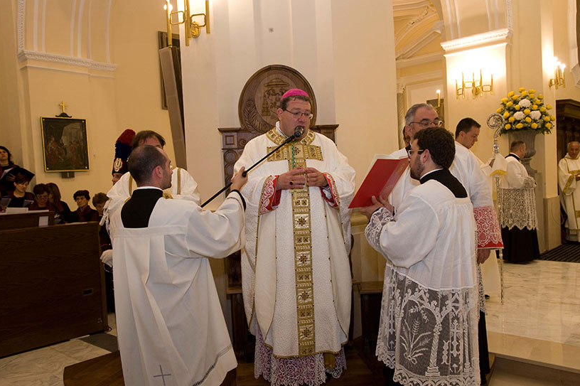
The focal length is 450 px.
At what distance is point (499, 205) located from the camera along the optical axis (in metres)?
6.87

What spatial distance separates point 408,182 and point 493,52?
20.2 feet

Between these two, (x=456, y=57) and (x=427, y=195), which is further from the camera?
(x=456, y=57)

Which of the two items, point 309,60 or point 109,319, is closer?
point 309,60

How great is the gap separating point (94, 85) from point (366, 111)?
6.70 metres

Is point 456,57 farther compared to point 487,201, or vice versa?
point 456,57

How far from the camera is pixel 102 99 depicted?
9238 mm

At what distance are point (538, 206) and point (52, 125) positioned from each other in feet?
29.0

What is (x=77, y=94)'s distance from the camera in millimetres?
8456

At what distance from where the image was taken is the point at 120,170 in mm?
3620

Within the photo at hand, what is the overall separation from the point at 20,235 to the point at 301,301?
328 centimetres

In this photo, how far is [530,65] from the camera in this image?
7.94 meters

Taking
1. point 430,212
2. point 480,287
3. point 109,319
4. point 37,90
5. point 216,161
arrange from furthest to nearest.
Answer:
point 37,90
point 109,319
point 216,161
point 480,287
point 430,212

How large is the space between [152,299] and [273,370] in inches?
46.7

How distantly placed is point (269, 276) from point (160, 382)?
1072 millimetres

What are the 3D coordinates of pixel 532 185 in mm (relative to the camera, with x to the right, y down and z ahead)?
(3819, -122, 7043)

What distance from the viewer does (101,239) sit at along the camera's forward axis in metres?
5.99

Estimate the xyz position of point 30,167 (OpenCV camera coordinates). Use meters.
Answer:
(-4.60, -0.45, 8.02)

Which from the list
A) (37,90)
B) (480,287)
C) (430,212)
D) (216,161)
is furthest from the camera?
(37,90)

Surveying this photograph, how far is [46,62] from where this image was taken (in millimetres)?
8073

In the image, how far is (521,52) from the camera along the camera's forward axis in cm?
807

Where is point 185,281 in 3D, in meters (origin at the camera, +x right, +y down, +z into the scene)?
(-0.54, 0.46, 2.34)

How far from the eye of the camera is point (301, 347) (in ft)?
9.94
